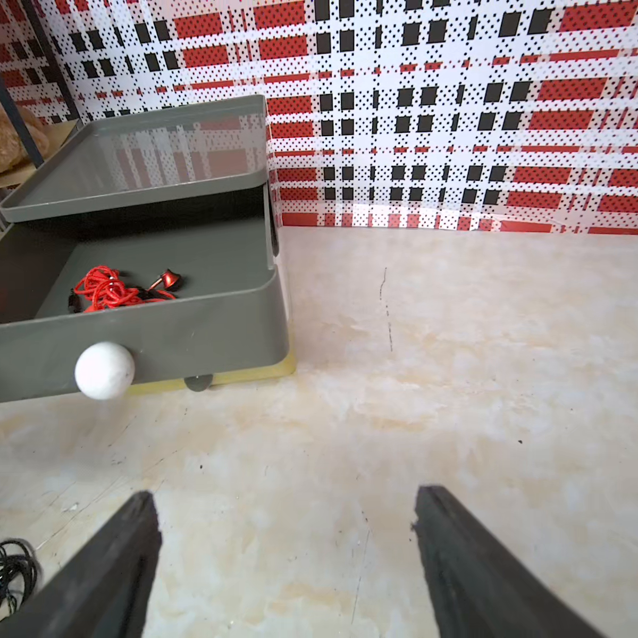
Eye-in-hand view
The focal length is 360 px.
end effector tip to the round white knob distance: 0.131 m.
